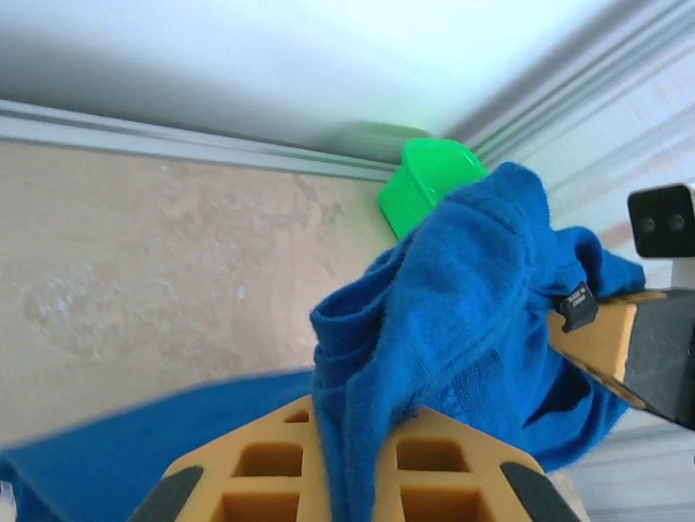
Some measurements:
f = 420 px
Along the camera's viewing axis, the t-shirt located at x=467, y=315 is three inches out.
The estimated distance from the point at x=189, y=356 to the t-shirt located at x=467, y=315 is thirteen inches.
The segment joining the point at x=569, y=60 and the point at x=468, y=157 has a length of nine inches.
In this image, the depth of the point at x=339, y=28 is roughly nineteen inches.
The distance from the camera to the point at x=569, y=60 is twenty-seven inches.
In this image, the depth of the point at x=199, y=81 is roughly nineteen inches.
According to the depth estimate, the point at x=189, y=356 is fourteen inches from the camera.
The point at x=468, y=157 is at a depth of thirty inches.
